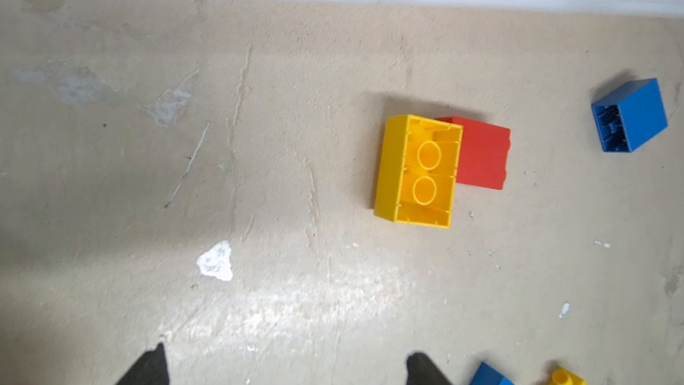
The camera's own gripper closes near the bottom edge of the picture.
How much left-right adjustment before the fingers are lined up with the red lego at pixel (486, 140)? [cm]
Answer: 10.9 centimeters to the right.
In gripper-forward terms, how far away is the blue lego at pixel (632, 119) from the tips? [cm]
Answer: 15.5 centimeters.
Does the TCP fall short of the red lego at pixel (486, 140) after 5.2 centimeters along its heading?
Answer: Yes.
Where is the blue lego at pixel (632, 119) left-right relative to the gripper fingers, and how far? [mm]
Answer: 217 millimeters to the right.
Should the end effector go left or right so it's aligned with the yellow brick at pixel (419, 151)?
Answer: Right.
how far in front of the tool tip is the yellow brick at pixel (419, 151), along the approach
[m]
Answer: 0.103 meters.
